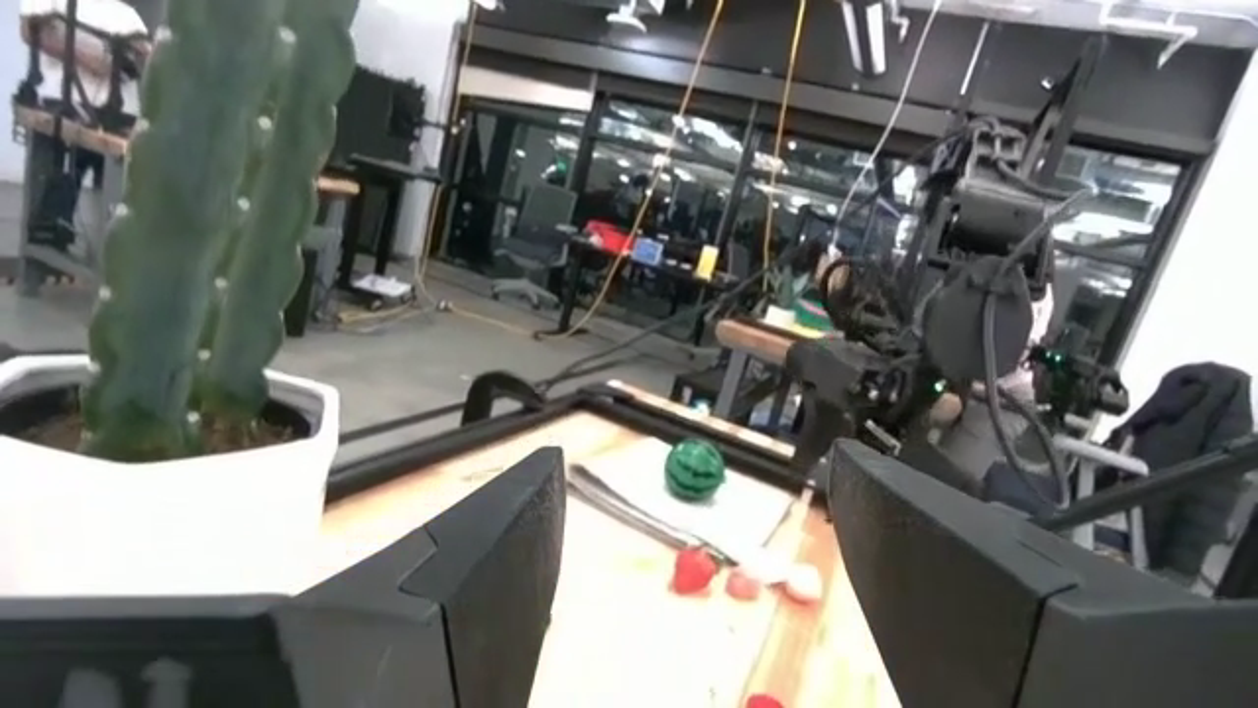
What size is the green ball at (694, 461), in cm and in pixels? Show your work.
Physical size ≈ 6.0 cm
Edges: (694, 439), (694, 500)
Apparent size = 500 − 439 = 61 px
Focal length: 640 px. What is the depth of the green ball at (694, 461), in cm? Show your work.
Distance = focal length × physical size ÷ apparent size = 640 × 6.0 ÷ 61 = 63.0 cm
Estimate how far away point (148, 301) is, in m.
0.231
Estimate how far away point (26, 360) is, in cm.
26.2
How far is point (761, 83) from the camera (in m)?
4.488
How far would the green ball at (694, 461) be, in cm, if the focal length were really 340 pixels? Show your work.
Distance = focal length × physical size ÷ apparent size = 340 × 6.0 ÷ 61 = 33.4 cm
